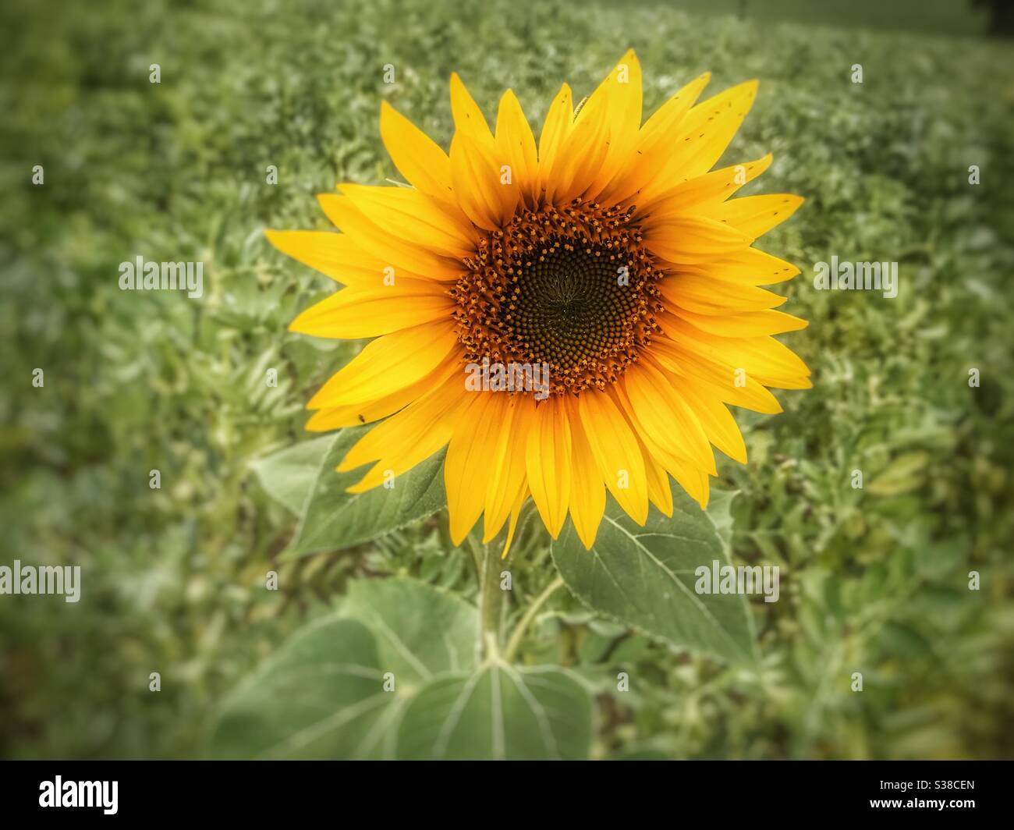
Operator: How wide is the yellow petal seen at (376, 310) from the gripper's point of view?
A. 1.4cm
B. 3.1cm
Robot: A. 1.4cm
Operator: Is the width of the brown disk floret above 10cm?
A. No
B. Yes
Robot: A. No
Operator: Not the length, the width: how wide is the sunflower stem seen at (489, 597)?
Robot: 0.9cm.
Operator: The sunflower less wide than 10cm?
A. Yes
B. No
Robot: B. No
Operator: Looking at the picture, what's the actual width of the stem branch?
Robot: 0.4cm.
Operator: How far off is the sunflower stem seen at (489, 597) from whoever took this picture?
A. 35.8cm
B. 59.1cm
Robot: A. 35.8cm
